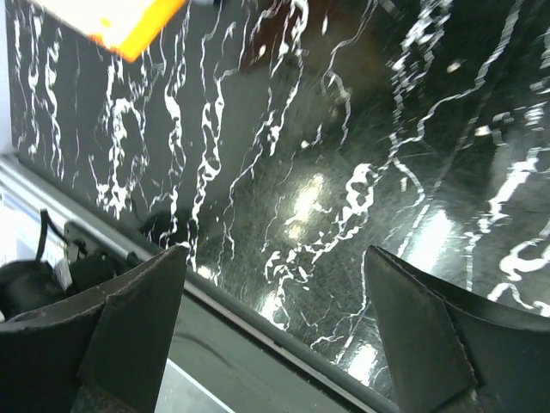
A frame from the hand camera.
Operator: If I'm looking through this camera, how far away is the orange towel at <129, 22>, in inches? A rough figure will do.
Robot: 9 in.
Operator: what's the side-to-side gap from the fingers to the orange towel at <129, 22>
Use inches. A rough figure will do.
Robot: 4 in left.
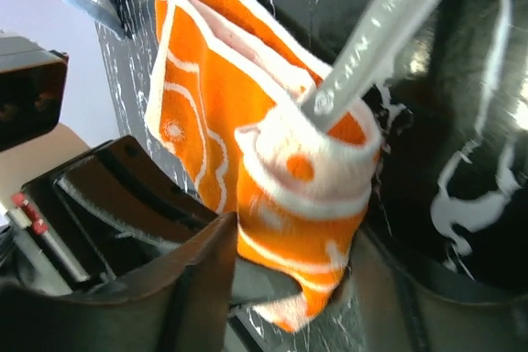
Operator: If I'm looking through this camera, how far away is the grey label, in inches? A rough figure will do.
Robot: 4 in.
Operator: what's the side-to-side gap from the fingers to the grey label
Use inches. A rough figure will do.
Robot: 1 in right.
